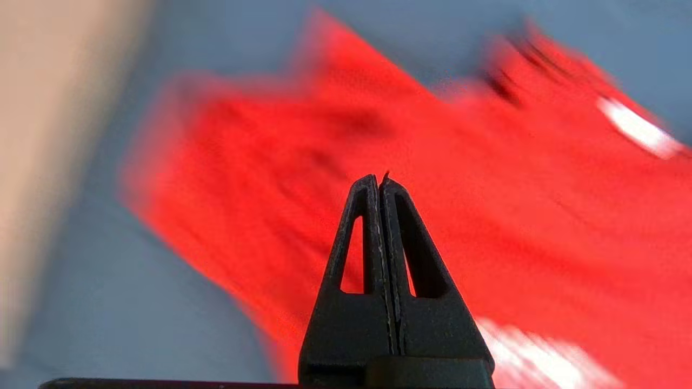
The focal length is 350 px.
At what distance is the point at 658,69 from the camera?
22.4cm

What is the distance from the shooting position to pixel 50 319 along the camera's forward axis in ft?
0.44

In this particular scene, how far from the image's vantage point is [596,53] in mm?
211

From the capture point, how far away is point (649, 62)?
222 millimetres

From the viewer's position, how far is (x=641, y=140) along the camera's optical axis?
0.705ft

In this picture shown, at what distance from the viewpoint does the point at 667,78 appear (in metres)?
0.23

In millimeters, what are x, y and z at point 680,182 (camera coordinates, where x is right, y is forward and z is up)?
(210, 219, 11)

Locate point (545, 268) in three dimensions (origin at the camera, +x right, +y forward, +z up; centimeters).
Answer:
(12.1, 21.1, -4.2)

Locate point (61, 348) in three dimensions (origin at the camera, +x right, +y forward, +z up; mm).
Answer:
(-107, 131, -56)

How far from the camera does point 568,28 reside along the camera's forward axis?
0.20m

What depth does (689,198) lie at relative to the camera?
0.718ft

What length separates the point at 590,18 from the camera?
20.9 cm
